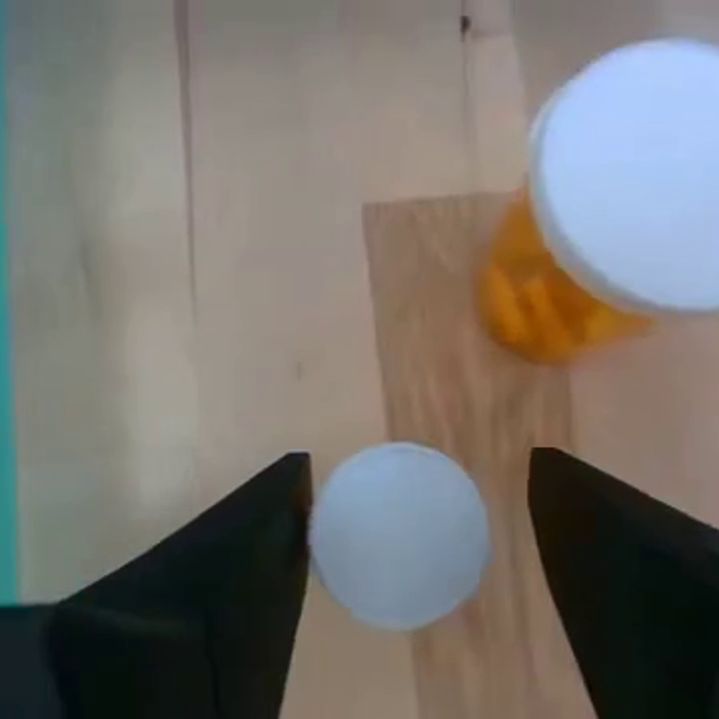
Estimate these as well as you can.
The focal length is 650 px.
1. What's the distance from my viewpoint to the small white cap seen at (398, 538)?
3.5 inches
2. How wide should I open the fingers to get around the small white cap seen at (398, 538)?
1.0 inches
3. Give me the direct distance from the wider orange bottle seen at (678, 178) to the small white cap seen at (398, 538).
2.7 inches
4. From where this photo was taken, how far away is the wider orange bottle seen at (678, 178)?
3.9 inches
